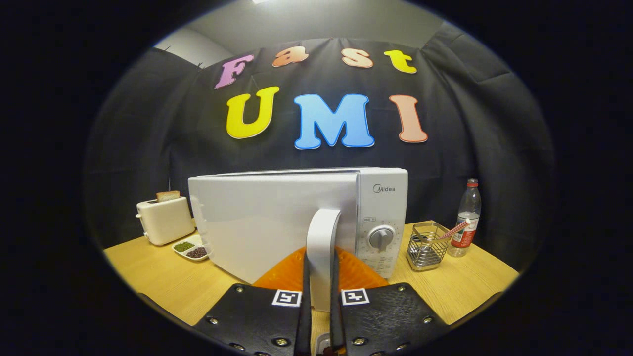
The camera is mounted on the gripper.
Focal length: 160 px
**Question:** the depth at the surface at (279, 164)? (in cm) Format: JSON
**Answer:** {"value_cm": 66.8}

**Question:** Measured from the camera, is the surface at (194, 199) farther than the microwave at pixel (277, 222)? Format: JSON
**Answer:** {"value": true}

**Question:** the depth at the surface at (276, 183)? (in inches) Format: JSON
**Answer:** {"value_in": 5.8}

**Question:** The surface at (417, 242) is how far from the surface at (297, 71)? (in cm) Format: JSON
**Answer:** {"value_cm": 97.3}

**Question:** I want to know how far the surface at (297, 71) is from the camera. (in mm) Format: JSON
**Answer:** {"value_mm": 656}

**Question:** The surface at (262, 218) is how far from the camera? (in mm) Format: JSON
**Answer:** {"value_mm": 157}

